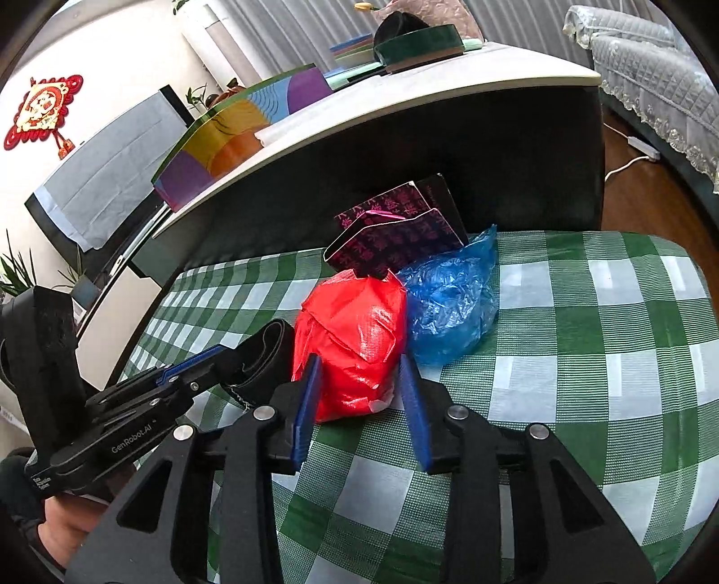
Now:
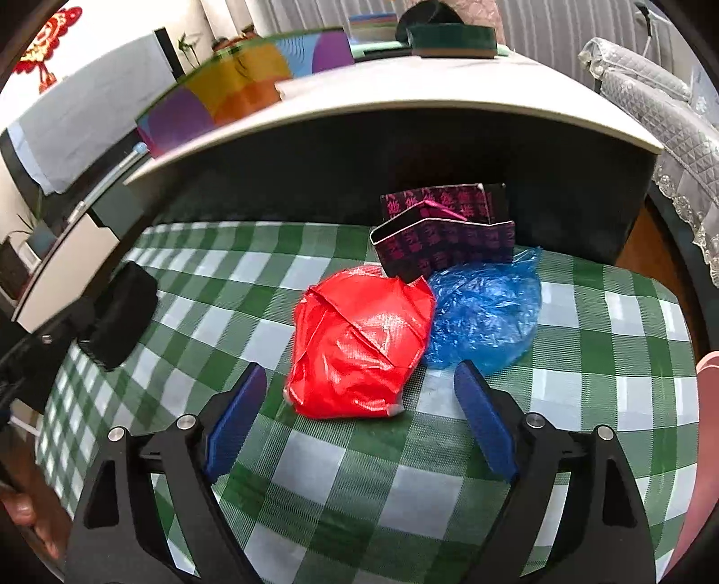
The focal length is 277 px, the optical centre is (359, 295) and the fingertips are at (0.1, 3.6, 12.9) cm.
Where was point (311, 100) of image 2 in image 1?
[286, 140]
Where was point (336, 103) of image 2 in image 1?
[305, 137]
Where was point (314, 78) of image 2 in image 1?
[291, 119]
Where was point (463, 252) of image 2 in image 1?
[413, 249]
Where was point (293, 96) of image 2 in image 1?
[273, 140]
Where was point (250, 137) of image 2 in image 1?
[239, 182]
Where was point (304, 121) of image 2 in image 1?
[280, 158]
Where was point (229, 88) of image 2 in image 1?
[215, 146]
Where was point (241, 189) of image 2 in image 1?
[249, 229]
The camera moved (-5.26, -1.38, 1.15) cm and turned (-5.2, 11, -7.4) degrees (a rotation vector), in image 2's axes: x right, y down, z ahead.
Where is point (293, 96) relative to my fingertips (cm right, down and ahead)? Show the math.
Match in image 1: (273, 140)
Lens distortion: large, but it has little effect on this depth
Without the rotation = (273, 140) rotated by (5.2, -11, 7.4) degrees = (229, 76)
Shift in x = 229 - 293 = -64 px
Pixels from centre = 229 - 359 = -130 px
Depth = (focal length × move right - pixels from centre × move ahead) / shift = (277 × (-5.26) - (-130) × 1.15) / (-64) = (-1457.02 - (-149.5)) / (-64) = -1307.52 / (-64) = 20.4 cm
Right of the camera ≈ -6.2 cm
Down from the camera ≈ -18.5 cm
Offset = (right, down, depth) - fingertips = (-6.2, -18.5, 20.4) - (0.1, 3.6, 12.9) = (-6.3, -22.1, 7.5) cm
Between the fingers? no
